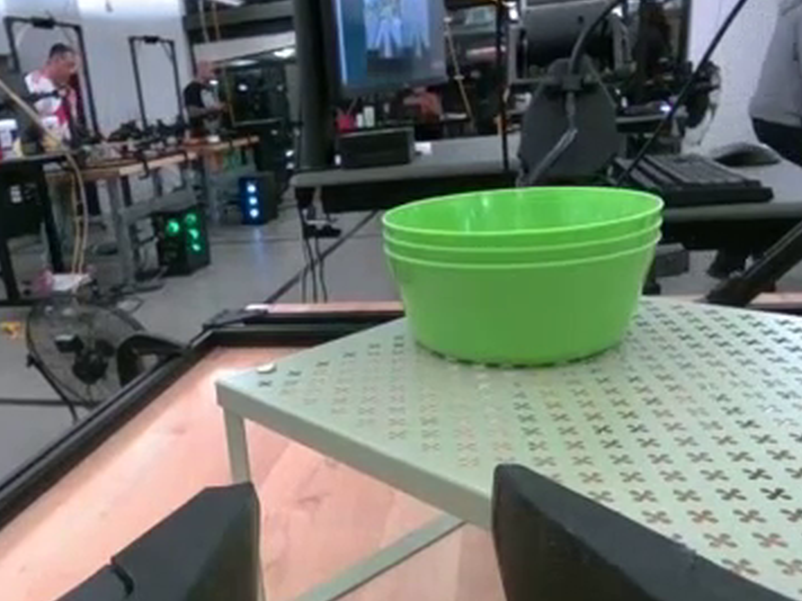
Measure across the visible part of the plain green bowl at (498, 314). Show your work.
True size ≈ 9.3 cm
Opposite edges: (406, 312), (636, 303)
Size in the image = √((636 − 406)² + (312 − 303)²) = 230 px
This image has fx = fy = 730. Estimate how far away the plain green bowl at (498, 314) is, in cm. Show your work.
Depth = focal length × true size ÷ size in the image = 730 × 9.3 ÷ 230 = 29.5 cm
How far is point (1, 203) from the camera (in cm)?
415.0
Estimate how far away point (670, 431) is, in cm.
23.2
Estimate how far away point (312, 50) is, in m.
1.043
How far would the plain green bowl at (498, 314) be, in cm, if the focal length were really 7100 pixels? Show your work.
Depth = focal length × true size ÷ size in the image = 7100 × 9.3 ÷ 230 = 287.1 cm
